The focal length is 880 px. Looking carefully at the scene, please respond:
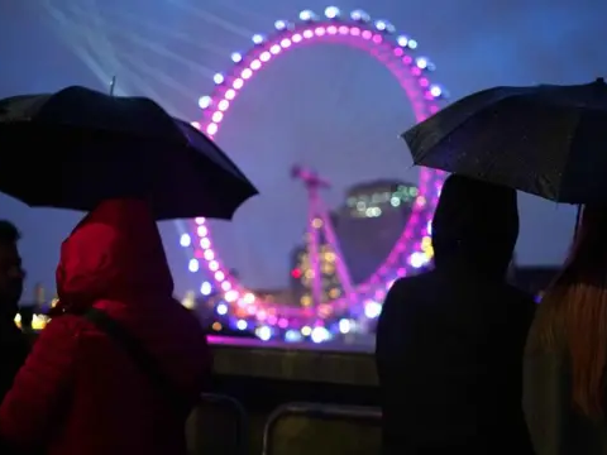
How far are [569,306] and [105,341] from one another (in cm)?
128

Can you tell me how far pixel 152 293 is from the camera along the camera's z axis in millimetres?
2690

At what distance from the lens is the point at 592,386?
2.04 meters

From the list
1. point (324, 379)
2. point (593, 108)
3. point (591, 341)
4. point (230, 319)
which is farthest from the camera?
point (230, 319)

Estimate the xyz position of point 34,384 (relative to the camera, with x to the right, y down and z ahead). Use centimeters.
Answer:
(-76, 44, 249)

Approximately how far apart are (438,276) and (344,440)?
1.55 meters

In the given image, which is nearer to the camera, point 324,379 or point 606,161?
point 606,161

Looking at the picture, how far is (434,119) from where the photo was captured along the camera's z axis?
9.92ft

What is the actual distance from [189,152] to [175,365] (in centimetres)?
138

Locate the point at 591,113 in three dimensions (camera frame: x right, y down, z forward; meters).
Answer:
(0.81, -0.32, 2.49)

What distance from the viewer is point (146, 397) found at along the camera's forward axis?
2.60 metres

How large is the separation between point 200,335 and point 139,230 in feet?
1.27

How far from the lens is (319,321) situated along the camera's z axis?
21187 mm

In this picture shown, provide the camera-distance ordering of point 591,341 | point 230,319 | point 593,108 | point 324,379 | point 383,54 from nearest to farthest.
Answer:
point 591,341
point 593,108
point 324,379
point 383,54
point 230,319

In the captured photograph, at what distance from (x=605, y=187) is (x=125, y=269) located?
1.38 m

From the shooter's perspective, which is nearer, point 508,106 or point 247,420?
point 508,106

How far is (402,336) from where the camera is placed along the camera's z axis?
2.52 metres

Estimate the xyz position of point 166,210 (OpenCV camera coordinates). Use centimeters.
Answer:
(-65, -8, 416)

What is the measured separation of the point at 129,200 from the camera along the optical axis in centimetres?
275

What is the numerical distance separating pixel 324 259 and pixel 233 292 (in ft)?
93.9

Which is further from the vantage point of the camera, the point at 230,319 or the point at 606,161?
the point at 230,319

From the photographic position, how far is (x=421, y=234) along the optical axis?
55.9ft

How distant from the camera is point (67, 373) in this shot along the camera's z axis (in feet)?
8.16
